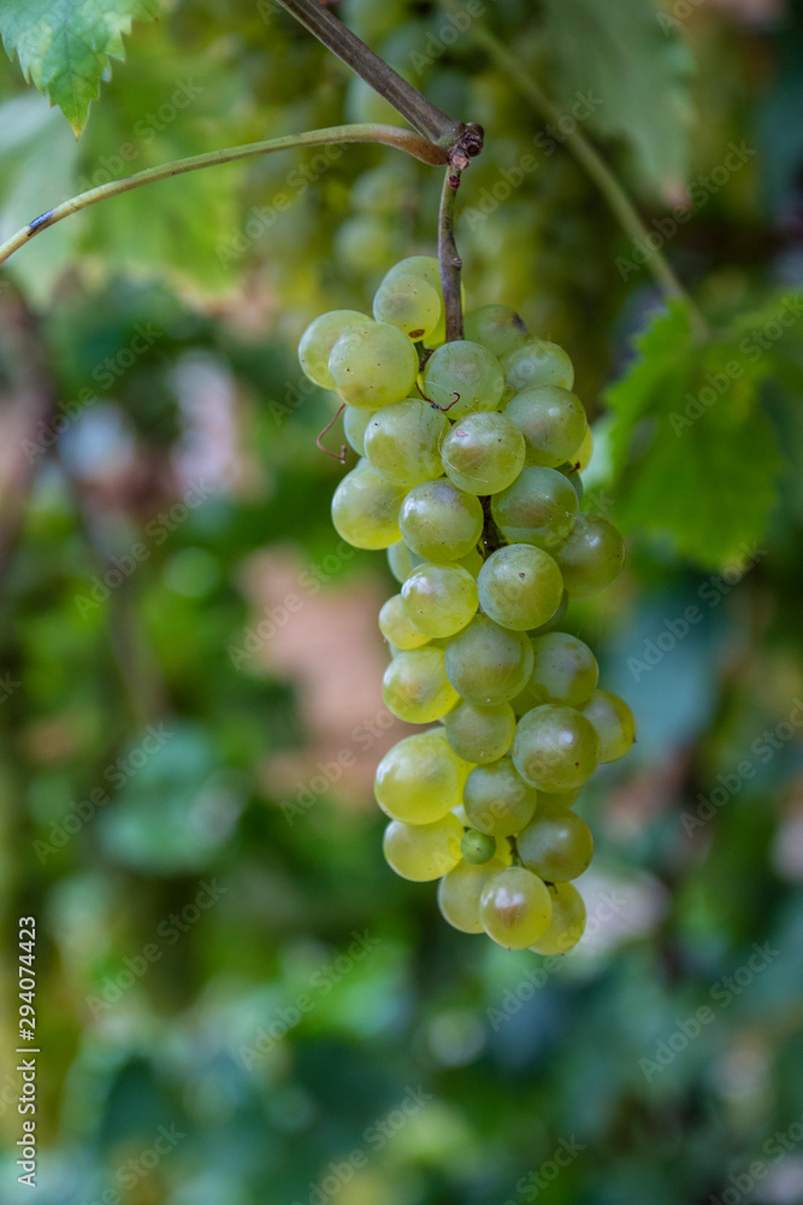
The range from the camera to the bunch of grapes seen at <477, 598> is 31.0 centimeters.
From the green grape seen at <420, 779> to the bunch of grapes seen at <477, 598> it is 3.6 centimeters.
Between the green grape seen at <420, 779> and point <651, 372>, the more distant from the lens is point <651, 372>.
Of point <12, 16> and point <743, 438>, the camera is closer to point <12, 16>.
